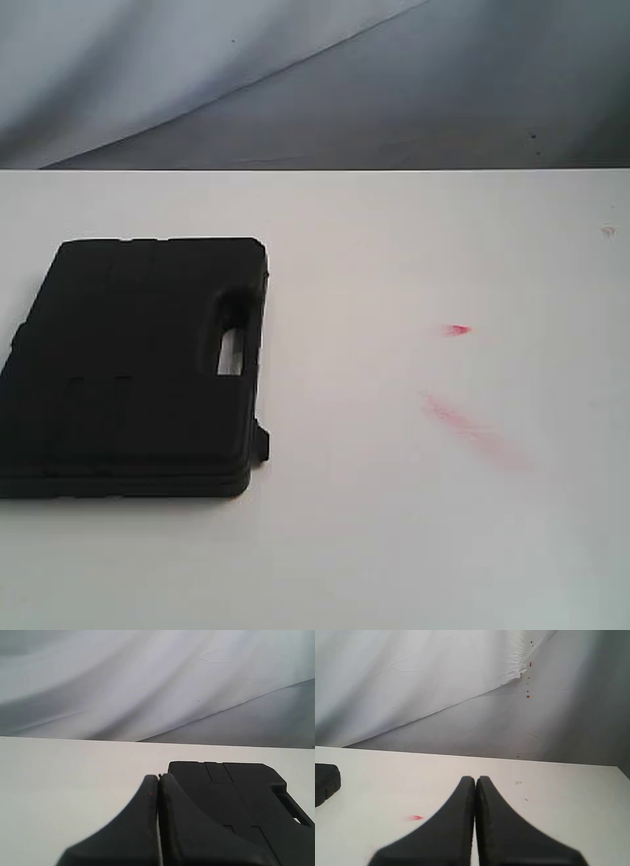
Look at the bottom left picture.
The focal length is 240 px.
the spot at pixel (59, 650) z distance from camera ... 862 mm.
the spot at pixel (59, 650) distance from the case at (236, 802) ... 789 mm.
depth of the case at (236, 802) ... 366 mm.
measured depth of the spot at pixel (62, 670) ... 885 mm.
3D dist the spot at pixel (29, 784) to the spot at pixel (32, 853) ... 188 mm.
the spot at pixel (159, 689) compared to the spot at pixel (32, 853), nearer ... The spot at pixel (32, 853).
